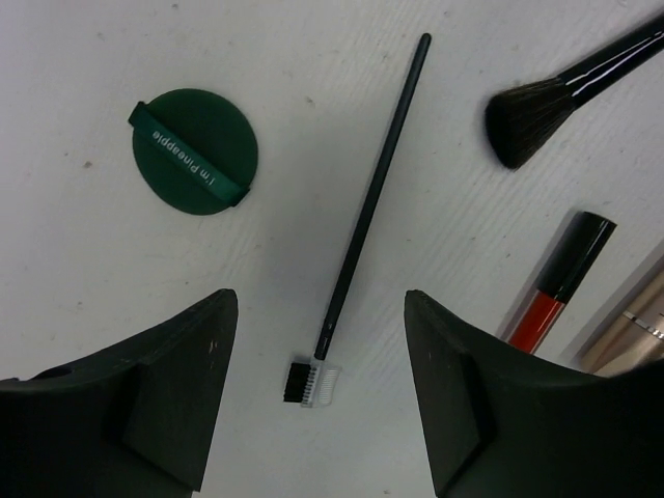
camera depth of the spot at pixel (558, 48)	154 mm
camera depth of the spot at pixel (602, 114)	160 mm
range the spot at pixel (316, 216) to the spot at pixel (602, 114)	123 mm
